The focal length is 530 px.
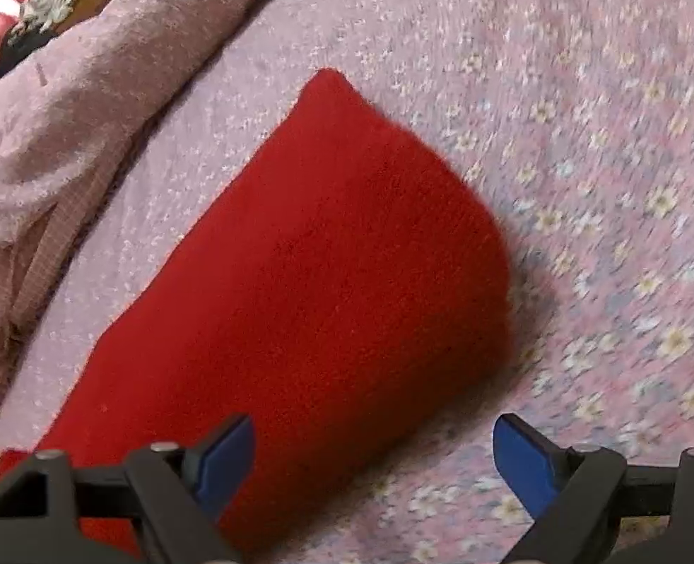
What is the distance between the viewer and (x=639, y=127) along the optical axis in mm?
167

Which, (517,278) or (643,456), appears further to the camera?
(517,278)

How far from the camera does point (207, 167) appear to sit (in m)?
0.442

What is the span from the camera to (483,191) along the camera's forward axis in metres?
0.205

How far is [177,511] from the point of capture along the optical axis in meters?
0.070

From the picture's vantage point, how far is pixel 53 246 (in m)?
0.610

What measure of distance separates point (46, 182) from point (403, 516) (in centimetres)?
61.4

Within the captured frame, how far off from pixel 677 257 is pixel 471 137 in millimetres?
112

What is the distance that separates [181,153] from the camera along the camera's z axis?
507mm

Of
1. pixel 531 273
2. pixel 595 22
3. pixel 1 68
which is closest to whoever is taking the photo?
pixel 531 273

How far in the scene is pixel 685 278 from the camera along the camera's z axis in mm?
136

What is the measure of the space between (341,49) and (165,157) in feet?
0.856

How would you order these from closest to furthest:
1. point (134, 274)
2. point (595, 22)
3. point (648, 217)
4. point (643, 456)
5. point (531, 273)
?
point (643, 456) → point (648, 217) → point (531, 273) → point (595, 22) → point (134, 274)

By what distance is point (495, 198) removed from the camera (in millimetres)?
200

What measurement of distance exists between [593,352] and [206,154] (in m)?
0.398

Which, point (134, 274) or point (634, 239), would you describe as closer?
point (634, 239)

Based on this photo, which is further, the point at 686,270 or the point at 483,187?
the point at 483,187

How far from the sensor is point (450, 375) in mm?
167

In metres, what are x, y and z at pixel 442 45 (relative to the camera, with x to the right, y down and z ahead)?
(0.053, -0.135, 0.274)

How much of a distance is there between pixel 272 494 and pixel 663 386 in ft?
0.449

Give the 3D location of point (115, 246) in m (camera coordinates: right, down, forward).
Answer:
(-0.244, -0.039, 0.515)

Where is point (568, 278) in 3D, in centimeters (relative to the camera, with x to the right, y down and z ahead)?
(7.4, -0.2, 16.5)

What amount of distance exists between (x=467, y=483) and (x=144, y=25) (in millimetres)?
607
